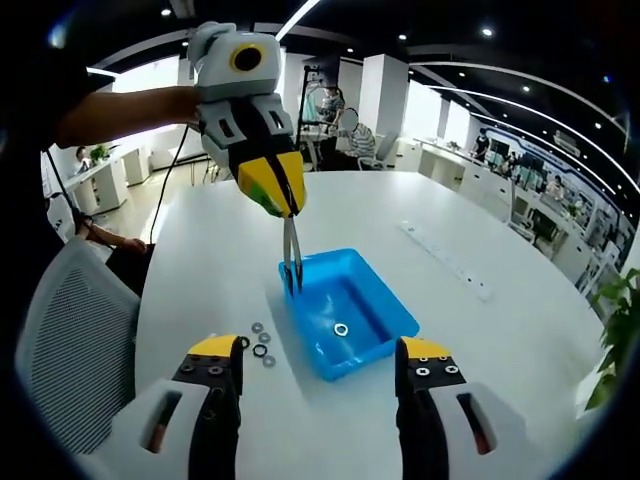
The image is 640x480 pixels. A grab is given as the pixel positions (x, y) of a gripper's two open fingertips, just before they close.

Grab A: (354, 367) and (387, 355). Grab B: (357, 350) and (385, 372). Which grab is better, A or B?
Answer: B

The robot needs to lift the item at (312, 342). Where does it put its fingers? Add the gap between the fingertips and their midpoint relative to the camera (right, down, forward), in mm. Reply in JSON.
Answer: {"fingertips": [[302, 369], [327, 342]], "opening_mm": 45, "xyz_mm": [-6, 122, 209]}

